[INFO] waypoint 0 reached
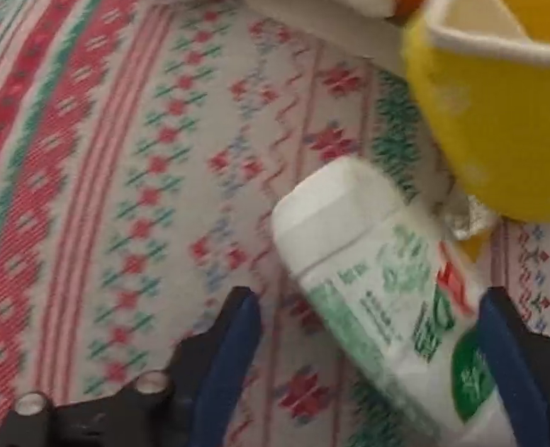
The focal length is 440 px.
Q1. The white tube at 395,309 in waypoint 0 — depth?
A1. 11.2 centimetres.

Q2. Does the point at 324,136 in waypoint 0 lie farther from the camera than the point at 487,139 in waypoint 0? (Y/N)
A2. Y.

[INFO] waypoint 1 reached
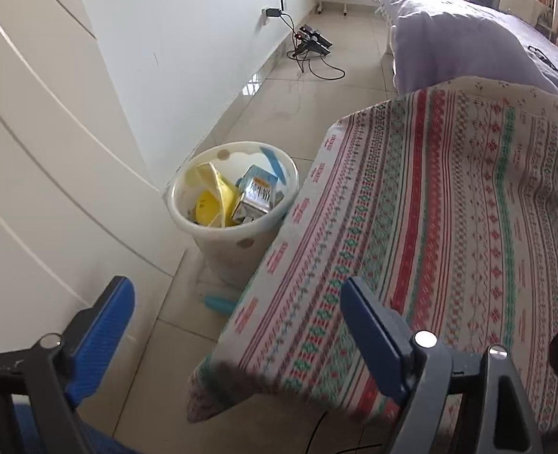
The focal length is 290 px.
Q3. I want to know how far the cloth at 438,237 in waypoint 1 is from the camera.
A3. 31.5 centimetres.

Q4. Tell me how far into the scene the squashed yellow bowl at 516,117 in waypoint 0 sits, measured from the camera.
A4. 9.7 centimetres.

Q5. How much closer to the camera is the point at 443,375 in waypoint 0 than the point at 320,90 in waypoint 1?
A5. 108.2 centimetres.

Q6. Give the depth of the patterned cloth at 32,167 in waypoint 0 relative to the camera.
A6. 14.1 centimetres.

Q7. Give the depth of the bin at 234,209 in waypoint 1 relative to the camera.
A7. 37.5 centimetres.

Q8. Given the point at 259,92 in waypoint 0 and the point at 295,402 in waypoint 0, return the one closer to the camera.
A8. The point at 295,402 in waypoint 0.

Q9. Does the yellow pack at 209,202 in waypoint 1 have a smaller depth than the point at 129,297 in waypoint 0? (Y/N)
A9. N.

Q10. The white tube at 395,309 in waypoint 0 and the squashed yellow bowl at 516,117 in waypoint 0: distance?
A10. 6.0 centimetres.

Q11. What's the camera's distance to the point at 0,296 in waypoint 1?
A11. 20.7 centimetres.

